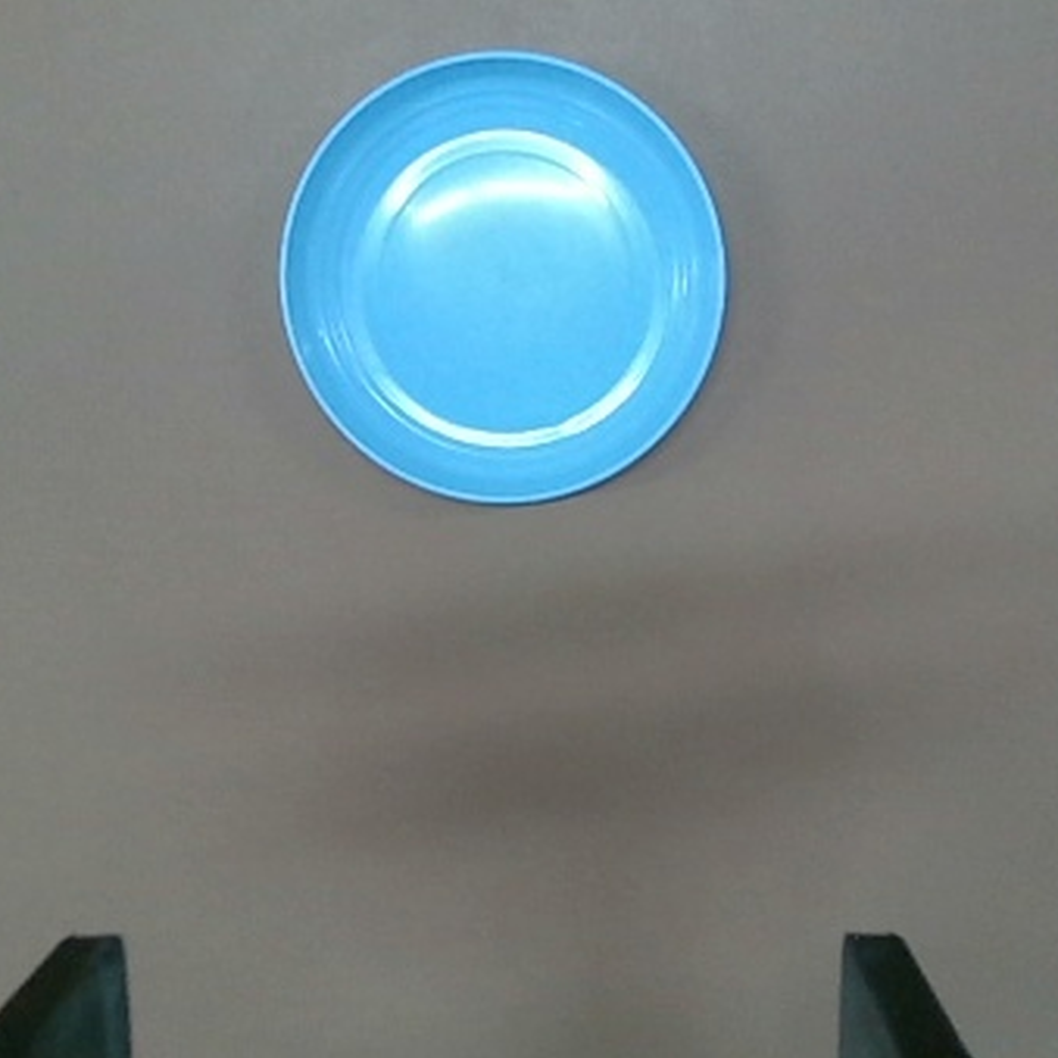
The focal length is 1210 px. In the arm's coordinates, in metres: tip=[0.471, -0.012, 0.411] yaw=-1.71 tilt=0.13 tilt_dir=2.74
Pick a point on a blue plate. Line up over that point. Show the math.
Blue plate: pixel (504, 279)
Going straight down, the gripper lands at: (573, 447)
Error right in the picture ~ -0.031 m
Error up in the picture ~ 0.077 m
Picture right, in the arm's axes = (cos(yaw), sin(yaw)) = (cos(-1.71), sin(-1.71)) = (-0.139, -0.990)
Picture up, in the arm's axes = (-sin(yaw), cos(yaw)) = (0.990, -0.139)
Move = error right * picture right + error up * picture up = -0.031 * (-0.139, -0.990) + 0.077 * (0.990, -0.139) = (0.081, 0.020) m
Target = tip + move = (0.471, -0.012) + (0.081, 0.020) = (0.552, 0.008) m
Length of the move = sqrt(0.081**2 + 0.020**2) = 0.083 m
Lined up before moving (within 0.02 m)? 0.083 >= 0.02, so no
